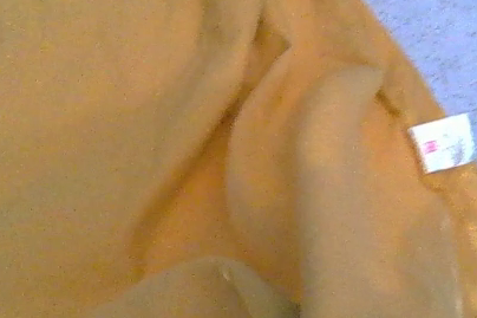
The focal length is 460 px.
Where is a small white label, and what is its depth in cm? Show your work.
Location: (444, 142)
Opposite edges: (438, 121), (451, 167)
Apparent span = sqrt((451 - 438)^2 + (167 - 121)^2) = 48 px
True span ≈ 3.2 cm
Depth = focal length * true span / apparent span = 460 * 3.2 / 48 = 30.7 cm
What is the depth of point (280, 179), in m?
0.234
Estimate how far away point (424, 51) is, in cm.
34.0
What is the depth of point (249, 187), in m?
0.233
